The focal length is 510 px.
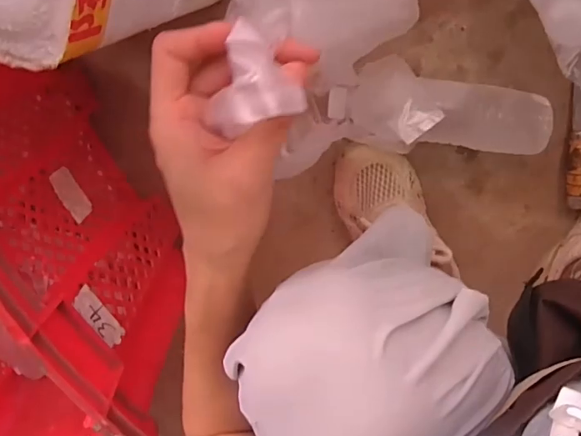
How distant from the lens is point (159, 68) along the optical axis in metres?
0.223

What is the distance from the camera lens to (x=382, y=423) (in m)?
0.195

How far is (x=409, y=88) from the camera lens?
0.466 m

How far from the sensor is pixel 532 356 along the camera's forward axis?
333 mm

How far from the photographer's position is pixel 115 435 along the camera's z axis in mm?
378

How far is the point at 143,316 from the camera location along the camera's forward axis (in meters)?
0.499

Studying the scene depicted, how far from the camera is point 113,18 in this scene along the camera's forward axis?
28.7cm

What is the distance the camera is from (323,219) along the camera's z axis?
60.0 centimetres

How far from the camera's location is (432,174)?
1.859 ft

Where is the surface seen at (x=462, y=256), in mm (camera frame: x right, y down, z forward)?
(212, 49, 608)
